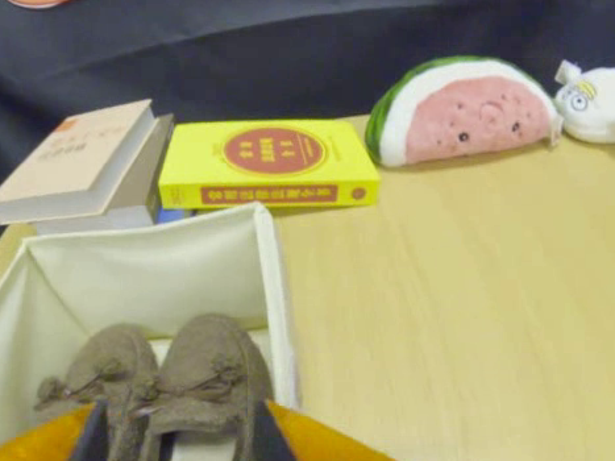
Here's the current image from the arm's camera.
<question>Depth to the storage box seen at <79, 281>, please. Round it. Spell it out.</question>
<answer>twelve inches</answer>
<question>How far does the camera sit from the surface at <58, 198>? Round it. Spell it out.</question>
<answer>seventeen inches</answer>
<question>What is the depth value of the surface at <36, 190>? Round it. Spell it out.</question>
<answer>seventeen inches</answer>
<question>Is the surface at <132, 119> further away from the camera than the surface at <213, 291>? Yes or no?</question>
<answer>yes</answer>
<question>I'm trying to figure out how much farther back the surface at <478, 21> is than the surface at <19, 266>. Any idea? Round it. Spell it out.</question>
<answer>nineteen inches</answer>
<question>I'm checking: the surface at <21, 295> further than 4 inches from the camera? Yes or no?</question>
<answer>yes</answer>
